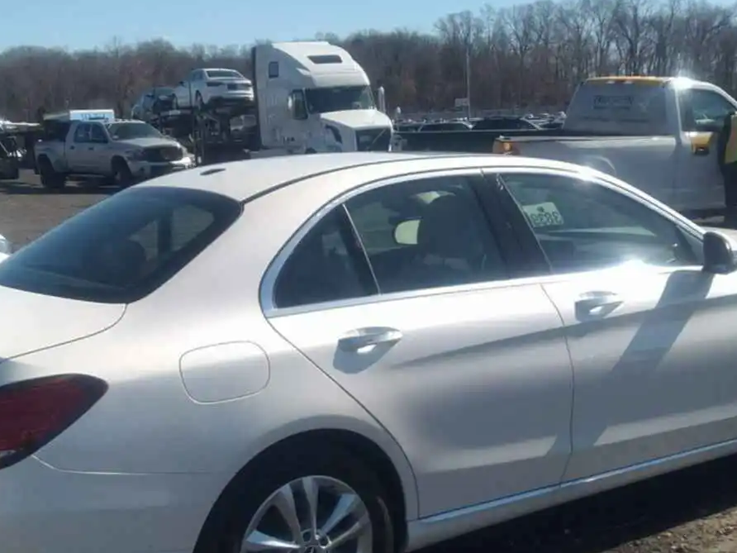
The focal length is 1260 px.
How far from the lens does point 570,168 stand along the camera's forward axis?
5259 millimetres

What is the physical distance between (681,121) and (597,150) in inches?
75.1

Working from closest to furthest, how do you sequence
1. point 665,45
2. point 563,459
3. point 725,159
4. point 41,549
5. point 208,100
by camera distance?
point 41,549 < point 563,459 < point 725,159 < point 208,100 < point 665,45

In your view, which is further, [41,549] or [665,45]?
[665,45]

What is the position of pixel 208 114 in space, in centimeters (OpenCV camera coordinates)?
(-498, -501, 4002)

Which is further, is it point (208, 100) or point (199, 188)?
point (208, 100)

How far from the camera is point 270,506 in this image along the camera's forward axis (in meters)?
4.02

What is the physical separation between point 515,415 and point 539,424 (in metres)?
0.13

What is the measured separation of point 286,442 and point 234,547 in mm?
374

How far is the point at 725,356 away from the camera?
5287mm

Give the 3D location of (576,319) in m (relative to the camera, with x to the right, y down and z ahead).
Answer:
(0.80, 0.17, 4.84)

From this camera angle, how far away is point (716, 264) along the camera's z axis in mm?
5359

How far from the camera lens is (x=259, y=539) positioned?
13.1 feet

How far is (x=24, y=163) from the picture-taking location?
42014mm

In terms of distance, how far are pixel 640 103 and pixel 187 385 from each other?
43.6ft

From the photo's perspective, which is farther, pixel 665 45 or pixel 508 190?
pixel 665 45

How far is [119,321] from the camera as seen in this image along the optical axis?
157 inches

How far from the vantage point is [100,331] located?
3.92 m

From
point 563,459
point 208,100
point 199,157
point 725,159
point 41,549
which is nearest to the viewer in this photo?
point 41,549

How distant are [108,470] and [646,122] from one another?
13.4m

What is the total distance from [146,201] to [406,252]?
102cm

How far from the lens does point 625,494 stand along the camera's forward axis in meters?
5.74

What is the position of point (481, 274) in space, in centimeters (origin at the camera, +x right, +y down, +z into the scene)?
(43, 0, 480)
